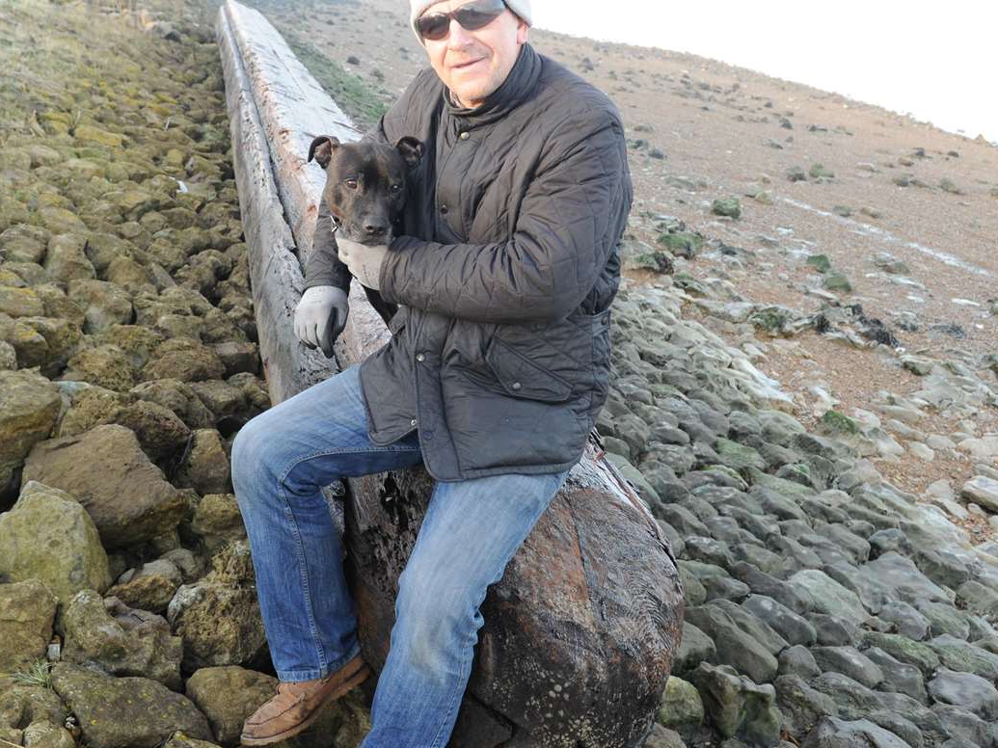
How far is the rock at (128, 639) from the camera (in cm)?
227.5
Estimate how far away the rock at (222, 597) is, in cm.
246.7
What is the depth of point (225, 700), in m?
2.262
